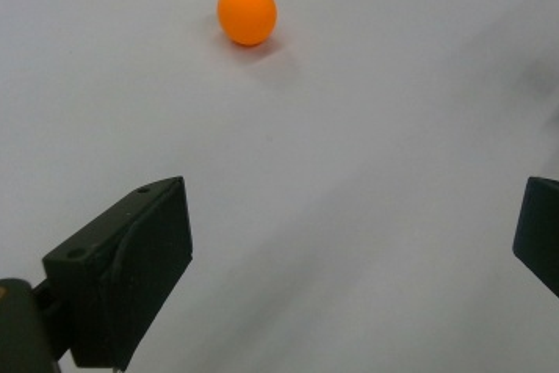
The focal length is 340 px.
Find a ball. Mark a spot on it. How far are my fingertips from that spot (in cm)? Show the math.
Where the fingertips would meet: at (345, 207), depth ≈ 11.4 cm
Ball: at (248, 18), depth ≈ 22.0 cm
Ahead = object depth - fingertip depth = 22.0 - 11.4 = 10.6 cm
Right of the fingertips ≈ -5.4 cm
Down from the fingertips ≈ -11.6 cm
Distance = √(ahead² + right² + down²) = √(10.6² + (-5.4)² + (-11.6)²) = 16.6 cm
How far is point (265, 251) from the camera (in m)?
0.17
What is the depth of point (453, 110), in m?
0.24
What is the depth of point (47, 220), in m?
0.16
